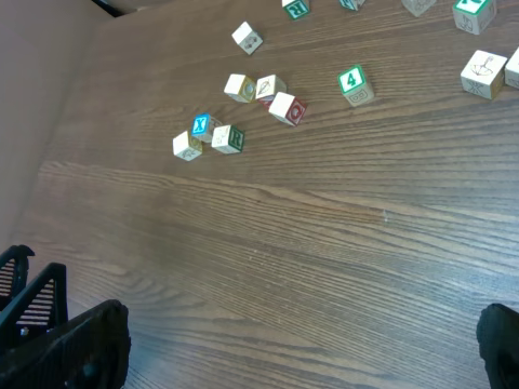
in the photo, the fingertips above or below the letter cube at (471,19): below
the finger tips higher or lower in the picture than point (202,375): higher
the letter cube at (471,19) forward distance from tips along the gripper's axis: 13 inches
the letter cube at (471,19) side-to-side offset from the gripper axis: right by 6 inches
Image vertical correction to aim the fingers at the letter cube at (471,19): up
